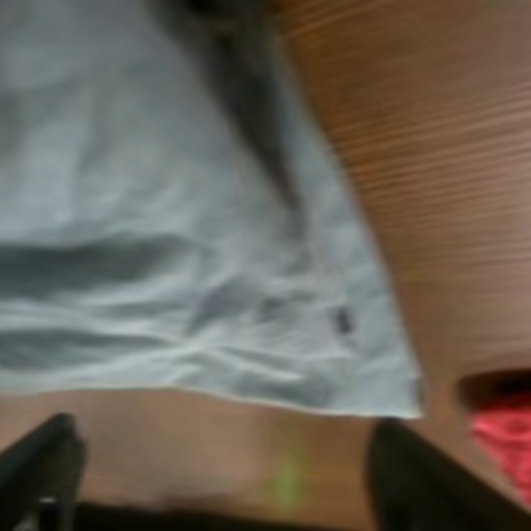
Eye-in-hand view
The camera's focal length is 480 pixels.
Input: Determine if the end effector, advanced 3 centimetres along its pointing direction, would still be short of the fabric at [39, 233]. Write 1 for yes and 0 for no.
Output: 1
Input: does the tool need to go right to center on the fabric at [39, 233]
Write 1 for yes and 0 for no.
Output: 0
